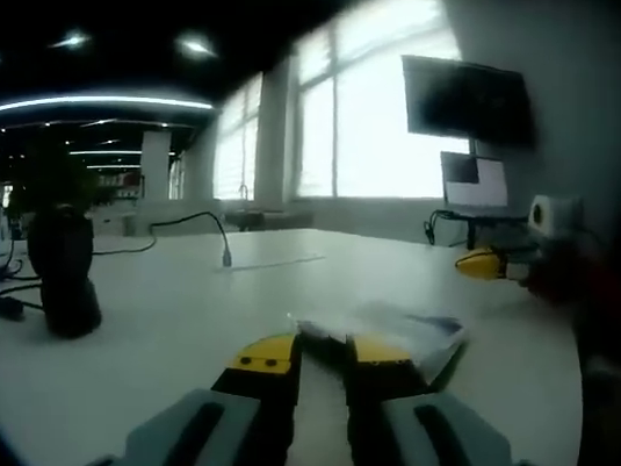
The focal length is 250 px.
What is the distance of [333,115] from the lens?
196.0 centimetres

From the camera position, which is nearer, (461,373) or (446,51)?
(461,373)

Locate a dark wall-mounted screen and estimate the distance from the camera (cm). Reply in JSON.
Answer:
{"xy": [467, 101], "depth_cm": 79.4}

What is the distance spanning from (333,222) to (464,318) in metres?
1.796

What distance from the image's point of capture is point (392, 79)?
1.474 m

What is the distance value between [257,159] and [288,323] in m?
2.840

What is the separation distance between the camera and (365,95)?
1.687 m

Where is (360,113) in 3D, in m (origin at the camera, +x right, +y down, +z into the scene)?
(0.387, -0.938, 1.743)

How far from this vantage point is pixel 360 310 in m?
0.321

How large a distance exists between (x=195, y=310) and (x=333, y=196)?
1.830 m

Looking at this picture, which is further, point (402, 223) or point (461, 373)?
point (402, 223)

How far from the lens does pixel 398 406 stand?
0.183ft

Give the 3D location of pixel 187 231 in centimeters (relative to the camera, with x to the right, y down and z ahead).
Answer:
(-60.7, -0.5, 110.7)

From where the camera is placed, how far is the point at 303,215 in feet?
7.678

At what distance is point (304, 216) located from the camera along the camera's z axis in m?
2.336

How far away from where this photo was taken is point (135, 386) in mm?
136

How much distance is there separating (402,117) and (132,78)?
3432 millimetres

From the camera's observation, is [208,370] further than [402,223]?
No
